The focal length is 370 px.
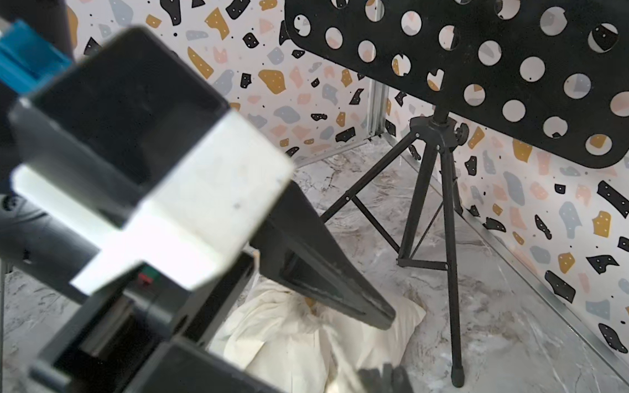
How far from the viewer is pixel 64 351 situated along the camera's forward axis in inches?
5.17

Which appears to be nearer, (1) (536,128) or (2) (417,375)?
(1) (536,128)

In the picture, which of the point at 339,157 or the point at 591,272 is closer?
the point at 591,272

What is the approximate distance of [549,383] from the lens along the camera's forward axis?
492 millimetres

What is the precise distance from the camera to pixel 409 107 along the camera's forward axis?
80.9 centimetres

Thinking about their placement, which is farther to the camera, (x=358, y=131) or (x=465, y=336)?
(x=358, y=131)

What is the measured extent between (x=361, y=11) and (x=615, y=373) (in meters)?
0.598

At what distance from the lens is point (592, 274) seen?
1.729 feet

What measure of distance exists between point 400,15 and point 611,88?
0.697 feet

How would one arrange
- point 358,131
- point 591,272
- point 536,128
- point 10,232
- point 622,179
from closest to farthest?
point 10,232
point 536,128
point 622,179
point 591,272
point 358,131

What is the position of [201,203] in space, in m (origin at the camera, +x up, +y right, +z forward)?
(-0.001, -0.023, 0.083)

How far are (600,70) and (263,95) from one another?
23.52 inches

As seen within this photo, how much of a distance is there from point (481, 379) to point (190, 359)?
498 millimetres

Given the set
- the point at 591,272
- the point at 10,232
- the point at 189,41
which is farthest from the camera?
the point at 189,41

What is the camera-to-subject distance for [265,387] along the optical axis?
14.2cm

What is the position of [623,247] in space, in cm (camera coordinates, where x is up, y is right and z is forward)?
(-7.1, 44.7, 47.0)

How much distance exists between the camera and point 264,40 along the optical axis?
0.697m

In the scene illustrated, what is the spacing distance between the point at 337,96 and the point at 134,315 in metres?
0.752

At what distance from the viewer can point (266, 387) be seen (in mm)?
142

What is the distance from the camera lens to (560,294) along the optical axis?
23.49 inches

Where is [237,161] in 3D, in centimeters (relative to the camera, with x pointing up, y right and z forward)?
(0.8, -1.6, 8.8)

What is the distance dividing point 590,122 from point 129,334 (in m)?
0.380

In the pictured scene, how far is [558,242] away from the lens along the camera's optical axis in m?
0.567
